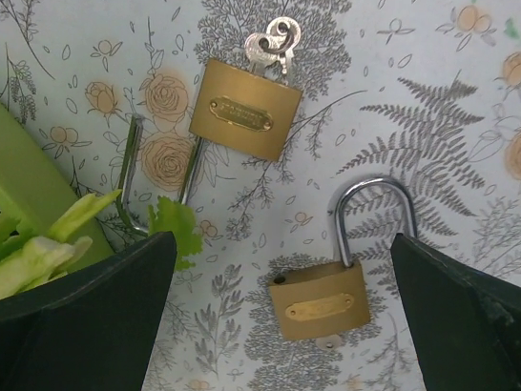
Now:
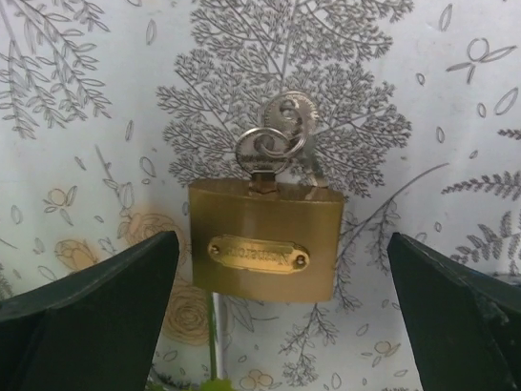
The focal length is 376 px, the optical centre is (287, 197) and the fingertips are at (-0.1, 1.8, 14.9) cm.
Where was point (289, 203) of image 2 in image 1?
[271, 84]
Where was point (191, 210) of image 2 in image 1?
[202, 79]
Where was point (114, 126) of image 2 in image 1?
[167, 7]
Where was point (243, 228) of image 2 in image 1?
[237, 94]
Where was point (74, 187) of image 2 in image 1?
[121, 43]
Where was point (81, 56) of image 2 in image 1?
out of view
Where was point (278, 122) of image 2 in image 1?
[275, 34]
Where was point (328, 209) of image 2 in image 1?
[292, 94]
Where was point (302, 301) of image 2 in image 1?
[258, 160]
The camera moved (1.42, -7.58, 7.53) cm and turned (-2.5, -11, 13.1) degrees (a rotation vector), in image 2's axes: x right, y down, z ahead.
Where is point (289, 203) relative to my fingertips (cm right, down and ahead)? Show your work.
Same point in image 1: (271, 84)
Lens distortion: small
With the camera's turn undone = (271, 84) rotated by (2.5, 11, -13.1) degrees = (316, 64)
Parallax in y = 64 − 203 = -139 px
Pixels from centre = 64 − 197 = -133 px
Depth = (focal length × move down − pixels from centre × move ahead) ÷ parallax = (376 × (-7.58) − (-133) × 7.53) ÷ (-139) = (-2850.08 − (-1001.49)) ÷ (-139) = -1848.59 ÷ (-139) = 13.3 cm
Right of the camera = (x − centre x) × depth ÷ focal length = (289 − 287) × 13.3 ÷ 376 = 0.1 cm
Down from the camera = (y − centre y) × depth ÷ focal length = (203 − 197) × 13.3 ÷ 376 = 0.2 cm
Offset = (right, down, depth) − fingertips = (0.1, 0.2, 13.3) − (-0.1, 1.8, 14.9) = (0.2, -1.6, -1.6) cm
Between the fingers? no
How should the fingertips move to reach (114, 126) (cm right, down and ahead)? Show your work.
Same point in image 1: (167, 7)
Lens distortion: small
With the camera's turn undone = (167, 7) rotated by (2.5, 11, -13.1) degrees = (201, 20)
Parallax in y = 20 − 126 = -106 px
Pixels from centre = 20 − 197 = -177 px
Depth = (focal length × move down − pixels from centre × move ahead) ÷ parallax = (376 × (-7.58) − (-177) × 7.53) ÷ (-106) = (-2850.08 − (-1332.81)) ÷ (-106) = -1517.27 ÷ (-106) = 14.3 cm
Right of the camera = (x − centre x) × depth ÷ focal length = (114 − 287) × 14.3 ÷ 376 = -6.6 cm
Down from the camera = (y − centre y) × depth ÷ focal length = (126 − 197) × 14.3 ÷ 376 = -2.7 cm
Offset = (right, down, depth) − fingertips = (-6.6, -2.7, 14.3) − (-0.1, 1.8, 14.9) = (-6.5, -4.5, -0.6) cm
Between the fingers? no
